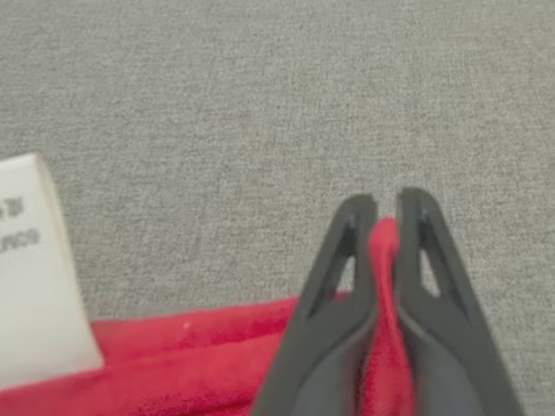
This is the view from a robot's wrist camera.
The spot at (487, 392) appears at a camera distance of seven centimetres.
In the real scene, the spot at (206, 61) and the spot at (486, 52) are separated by eleven centimetres, point to point.
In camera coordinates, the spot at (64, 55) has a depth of twenty-nine centimetres.
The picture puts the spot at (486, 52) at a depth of twenty-four centimetres.
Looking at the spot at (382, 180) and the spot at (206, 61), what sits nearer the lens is the spot at (382, 180).
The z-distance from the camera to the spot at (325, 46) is twenty-six centimetres.
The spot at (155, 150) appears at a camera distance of twenty-three centimetres.
